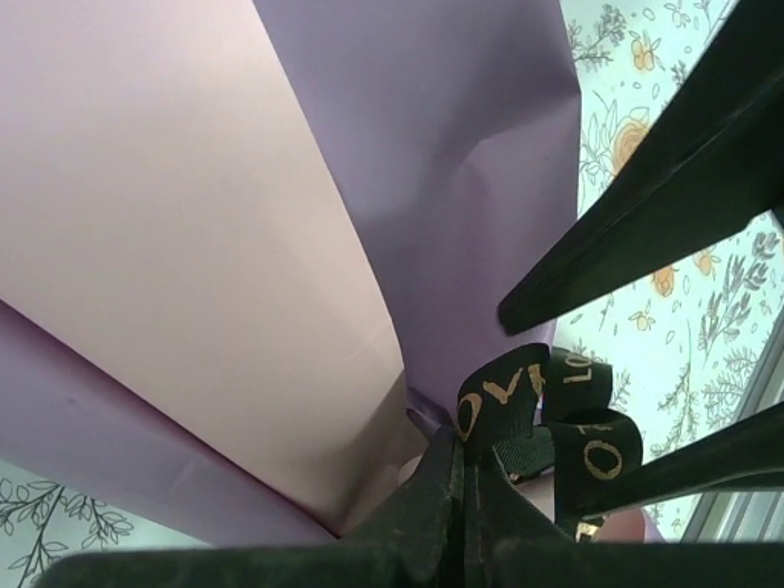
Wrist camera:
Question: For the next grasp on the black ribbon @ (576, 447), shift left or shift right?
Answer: right

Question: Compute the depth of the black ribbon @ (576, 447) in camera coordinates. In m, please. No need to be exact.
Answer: 0.14

